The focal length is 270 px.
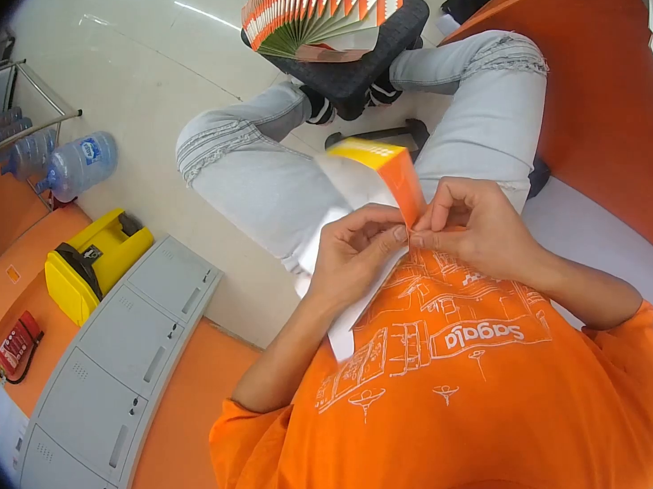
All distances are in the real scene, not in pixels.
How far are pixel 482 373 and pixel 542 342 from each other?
0.064 metres

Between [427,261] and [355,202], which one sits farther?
[355,202]

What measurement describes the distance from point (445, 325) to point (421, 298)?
5.2cm

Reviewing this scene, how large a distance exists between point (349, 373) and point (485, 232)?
6.75 inches

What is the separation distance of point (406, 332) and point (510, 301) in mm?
109

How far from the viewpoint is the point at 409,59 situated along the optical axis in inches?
20.28

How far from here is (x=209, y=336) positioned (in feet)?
5.011

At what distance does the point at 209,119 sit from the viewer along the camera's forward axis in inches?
14.71

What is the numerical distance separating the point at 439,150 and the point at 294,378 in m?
0.403

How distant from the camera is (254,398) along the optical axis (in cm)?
30.7

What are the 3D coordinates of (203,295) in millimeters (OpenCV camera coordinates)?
(-568, 227, 1153)

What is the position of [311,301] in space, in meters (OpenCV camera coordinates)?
(-0.017, 0.061, 0.289)

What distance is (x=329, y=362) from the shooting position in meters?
0.293

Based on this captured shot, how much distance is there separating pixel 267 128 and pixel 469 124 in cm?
36.0

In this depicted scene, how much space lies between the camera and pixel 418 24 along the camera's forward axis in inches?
14.46

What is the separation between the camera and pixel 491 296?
230mm

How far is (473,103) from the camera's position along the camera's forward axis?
34.4cm

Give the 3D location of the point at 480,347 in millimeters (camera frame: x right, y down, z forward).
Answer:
(123, 85, 186)

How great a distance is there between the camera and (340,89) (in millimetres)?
456

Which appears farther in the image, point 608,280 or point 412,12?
point 412,12
